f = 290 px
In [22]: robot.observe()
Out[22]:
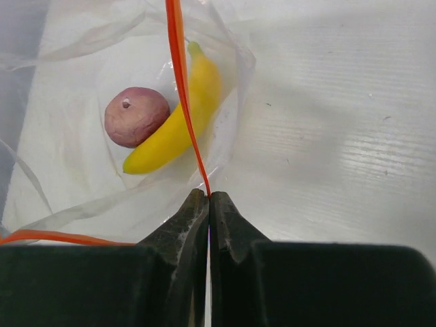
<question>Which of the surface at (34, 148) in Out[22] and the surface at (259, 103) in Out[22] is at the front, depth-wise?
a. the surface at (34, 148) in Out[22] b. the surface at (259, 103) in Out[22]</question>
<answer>b</answer>
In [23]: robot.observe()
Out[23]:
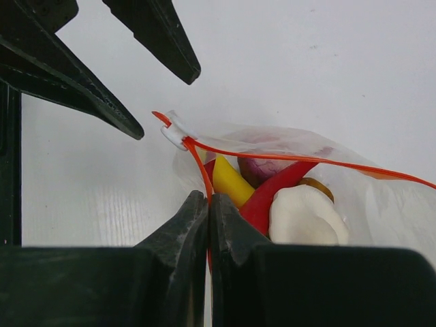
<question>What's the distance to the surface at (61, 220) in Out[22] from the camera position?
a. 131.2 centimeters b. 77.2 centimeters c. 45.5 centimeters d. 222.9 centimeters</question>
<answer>c</answer>
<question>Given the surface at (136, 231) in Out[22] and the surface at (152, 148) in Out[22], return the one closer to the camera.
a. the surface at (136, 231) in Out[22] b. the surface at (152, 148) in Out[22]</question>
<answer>b</answer>
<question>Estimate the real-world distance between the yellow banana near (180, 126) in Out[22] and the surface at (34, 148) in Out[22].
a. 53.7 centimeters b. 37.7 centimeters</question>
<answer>b</answer>
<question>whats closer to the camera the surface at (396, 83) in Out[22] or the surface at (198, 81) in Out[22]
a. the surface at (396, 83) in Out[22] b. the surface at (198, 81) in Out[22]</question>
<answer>a</answer>
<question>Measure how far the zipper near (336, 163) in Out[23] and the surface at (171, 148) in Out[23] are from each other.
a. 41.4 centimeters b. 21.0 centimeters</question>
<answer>b</answer>
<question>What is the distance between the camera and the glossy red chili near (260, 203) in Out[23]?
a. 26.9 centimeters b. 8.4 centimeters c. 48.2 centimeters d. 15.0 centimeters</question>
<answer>a</answer>
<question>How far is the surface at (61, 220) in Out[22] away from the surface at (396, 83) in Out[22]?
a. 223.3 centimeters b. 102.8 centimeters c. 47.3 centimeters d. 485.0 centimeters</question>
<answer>c</answer>
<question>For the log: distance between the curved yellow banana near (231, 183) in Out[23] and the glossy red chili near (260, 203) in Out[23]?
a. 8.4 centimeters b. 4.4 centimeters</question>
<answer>b</answer>
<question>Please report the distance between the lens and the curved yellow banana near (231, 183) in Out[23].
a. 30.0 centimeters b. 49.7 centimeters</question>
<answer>a</answer>
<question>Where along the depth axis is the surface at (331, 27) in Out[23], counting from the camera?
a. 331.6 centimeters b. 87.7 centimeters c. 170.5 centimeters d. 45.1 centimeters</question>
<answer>d</answer>
